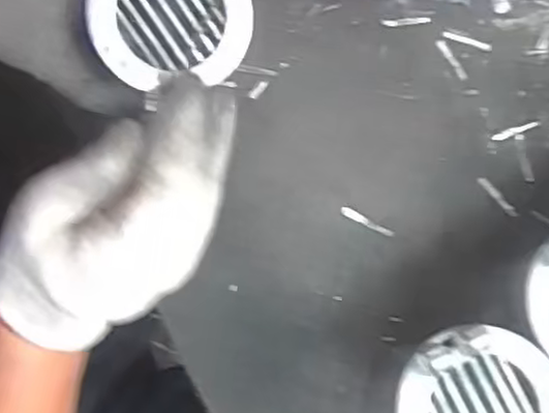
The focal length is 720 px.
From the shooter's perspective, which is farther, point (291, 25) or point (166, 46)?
point (291, 25)

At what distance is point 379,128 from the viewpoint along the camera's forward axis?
519mm

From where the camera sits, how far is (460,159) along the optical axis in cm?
51.4

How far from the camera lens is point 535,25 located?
0.546 meters

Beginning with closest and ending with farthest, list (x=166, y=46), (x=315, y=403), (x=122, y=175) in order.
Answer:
(x=122, y=175) → (x=166, y=46) → (x=315, y=403)

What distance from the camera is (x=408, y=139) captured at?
1.700ft

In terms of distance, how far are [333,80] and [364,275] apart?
14.6 cm

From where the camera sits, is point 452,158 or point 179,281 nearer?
point 179,281

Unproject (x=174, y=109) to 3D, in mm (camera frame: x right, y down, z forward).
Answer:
(-48, -47, 351)

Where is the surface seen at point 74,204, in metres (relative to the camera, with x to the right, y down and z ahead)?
(-0.097, -0.001, 0.362)

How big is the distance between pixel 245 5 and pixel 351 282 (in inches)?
7.69

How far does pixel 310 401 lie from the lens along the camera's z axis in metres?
0.467

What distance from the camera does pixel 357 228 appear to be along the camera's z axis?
49.6cm

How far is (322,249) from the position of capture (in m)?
0.492

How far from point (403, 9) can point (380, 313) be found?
231 millimetres

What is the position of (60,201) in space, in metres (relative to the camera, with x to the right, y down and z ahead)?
(-0.105, -0.003, 0.363)

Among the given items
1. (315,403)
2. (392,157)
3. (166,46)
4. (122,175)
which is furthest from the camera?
(392,157)

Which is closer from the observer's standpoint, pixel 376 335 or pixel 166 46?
pixel 166 46

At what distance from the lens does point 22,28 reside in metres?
0.408

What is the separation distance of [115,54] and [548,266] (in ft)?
0.851

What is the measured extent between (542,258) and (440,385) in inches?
3.53

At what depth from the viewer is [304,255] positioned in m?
0.490

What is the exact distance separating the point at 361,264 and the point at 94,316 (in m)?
0.186
